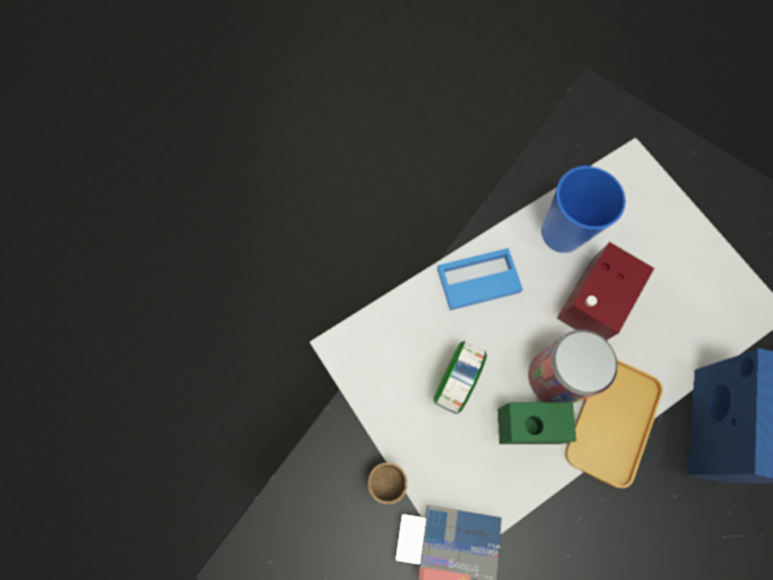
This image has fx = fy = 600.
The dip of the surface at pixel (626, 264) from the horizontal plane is 0 deg.
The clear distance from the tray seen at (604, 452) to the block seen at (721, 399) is 0.04 metres.
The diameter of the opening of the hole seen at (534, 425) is 0.02 metres.
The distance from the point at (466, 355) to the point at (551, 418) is 0.12 metres.
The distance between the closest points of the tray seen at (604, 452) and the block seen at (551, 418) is 0.01 metres.
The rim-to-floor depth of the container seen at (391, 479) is 0.05 metres.
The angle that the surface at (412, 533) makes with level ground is 0 deg.
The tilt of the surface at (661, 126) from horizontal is 0 deg.
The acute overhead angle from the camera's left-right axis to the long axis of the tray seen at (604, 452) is 64 deg.
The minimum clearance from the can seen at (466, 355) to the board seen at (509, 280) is 0.05 metres.
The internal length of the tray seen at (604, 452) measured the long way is 0.14 metres.
